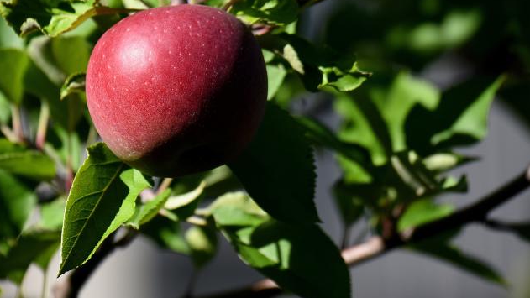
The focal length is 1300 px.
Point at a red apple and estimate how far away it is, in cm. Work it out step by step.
Position in the image: (177, 88)
Edges: (90, 108), (265, 70)
Size in the image = √((265 − 90)² + (108 − 70)²) = 179 px
Actual size ≈ 6.6 cm
Distance from the camera = focal length × actual size / size in the image = 1300 × 6.6 / 179 = 47.9 cm
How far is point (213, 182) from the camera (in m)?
0.58
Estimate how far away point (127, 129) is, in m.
0.48
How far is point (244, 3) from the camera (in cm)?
51.1
